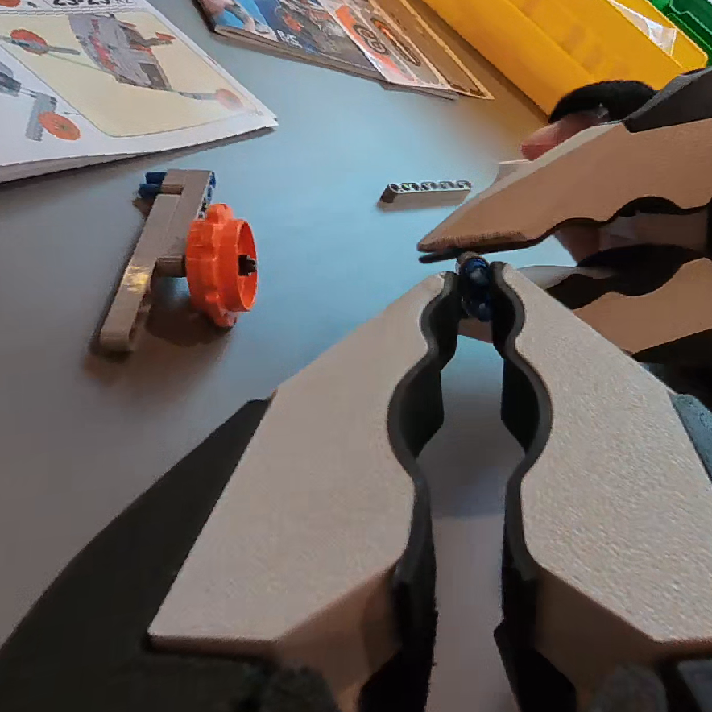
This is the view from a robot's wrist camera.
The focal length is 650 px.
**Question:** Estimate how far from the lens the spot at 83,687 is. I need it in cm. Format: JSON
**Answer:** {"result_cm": 6.8}

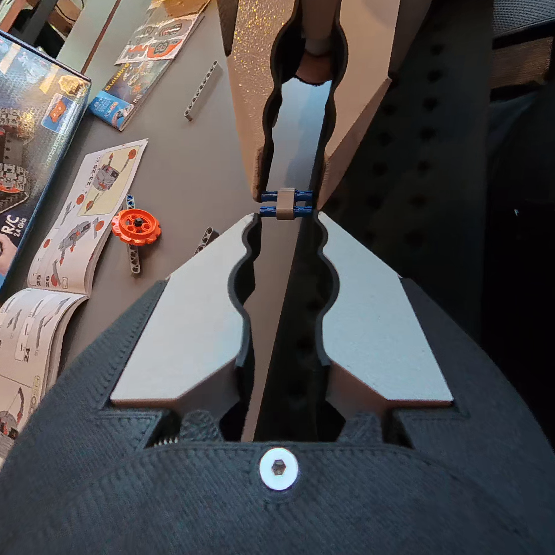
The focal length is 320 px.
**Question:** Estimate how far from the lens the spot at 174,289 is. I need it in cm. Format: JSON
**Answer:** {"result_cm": 9.4}

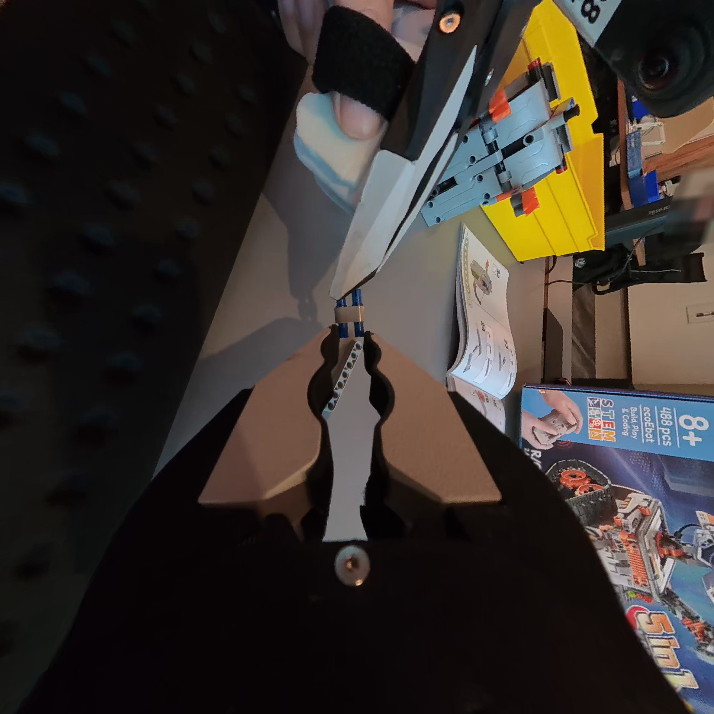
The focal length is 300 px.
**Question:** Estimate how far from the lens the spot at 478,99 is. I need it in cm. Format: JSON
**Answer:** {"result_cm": 13.6}

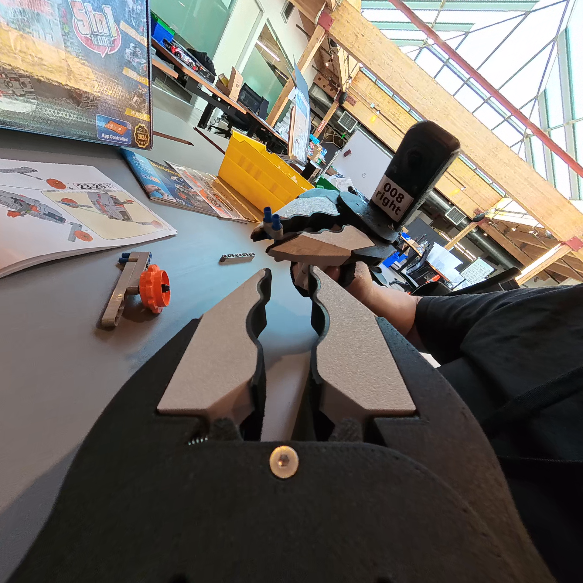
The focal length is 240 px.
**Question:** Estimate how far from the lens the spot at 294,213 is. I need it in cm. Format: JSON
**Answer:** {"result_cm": 17.8}

